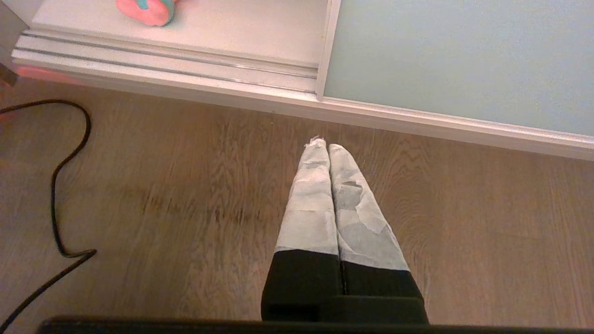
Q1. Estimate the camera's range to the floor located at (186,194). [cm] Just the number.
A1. 69.8

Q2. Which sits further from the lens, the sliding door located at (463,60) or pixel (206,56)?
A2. pixel (206,56)

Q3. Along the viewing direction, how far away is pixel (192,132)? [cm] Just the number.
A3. 74.7

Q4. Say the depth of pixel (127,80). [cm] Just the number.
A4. 73.1

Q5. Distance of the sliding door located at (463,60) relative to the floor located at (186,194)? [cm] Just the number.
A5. 63.8

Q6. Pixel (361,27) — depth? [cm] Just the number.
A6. 48.9

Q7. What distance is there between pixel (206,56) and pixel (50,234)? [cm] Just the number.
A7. 54.1

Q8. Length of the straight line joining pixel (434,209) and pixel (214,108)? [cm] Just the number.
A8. 60.3

